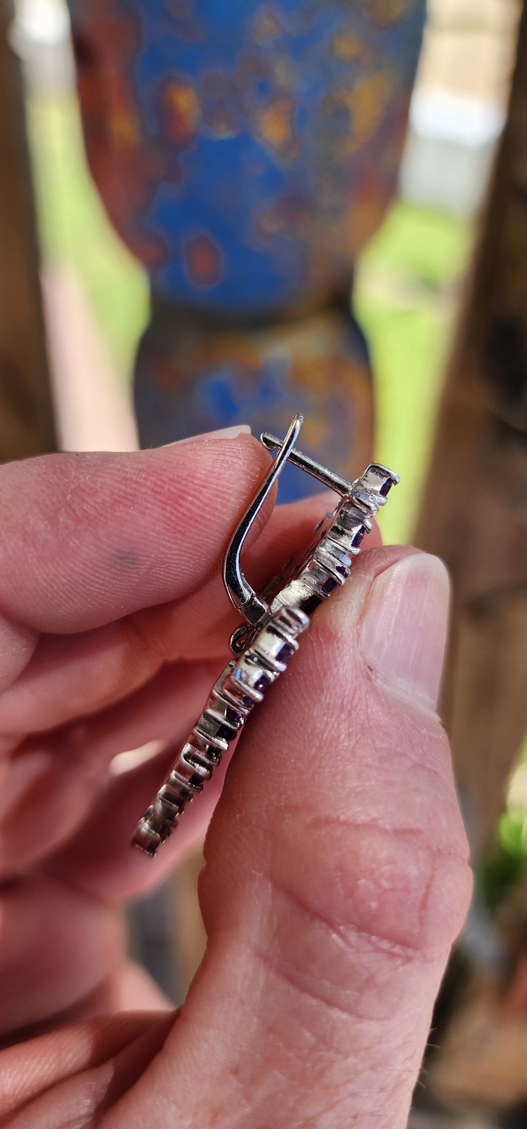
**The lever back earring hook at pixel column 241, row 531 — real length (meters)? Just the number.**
0.017

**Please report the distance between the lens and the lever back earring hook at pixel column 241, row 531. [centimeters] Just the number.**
7.2

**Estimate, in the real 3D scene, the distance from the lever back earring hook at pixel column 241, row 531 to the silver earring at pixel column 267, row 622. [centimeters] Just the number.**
1.1

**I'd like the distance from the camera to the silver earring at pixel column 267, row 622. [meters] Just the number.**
0.065

